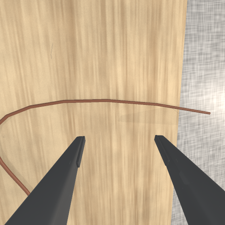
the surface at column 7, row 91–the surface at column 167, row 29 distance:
18.4 cm.
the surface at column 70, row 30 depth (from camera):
12.3 cm.
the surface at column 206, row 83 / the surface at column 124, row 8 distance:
13.8 cm.
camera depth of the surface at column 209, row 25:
15.2 cm.
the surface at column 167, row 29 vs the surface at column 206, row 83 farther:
The surface at column 206, row 83.
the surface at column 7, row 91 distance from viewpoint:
12.3 cm.
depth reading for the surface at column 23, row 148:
13.5 cm.
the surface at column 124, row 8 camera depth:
12.9 cm.
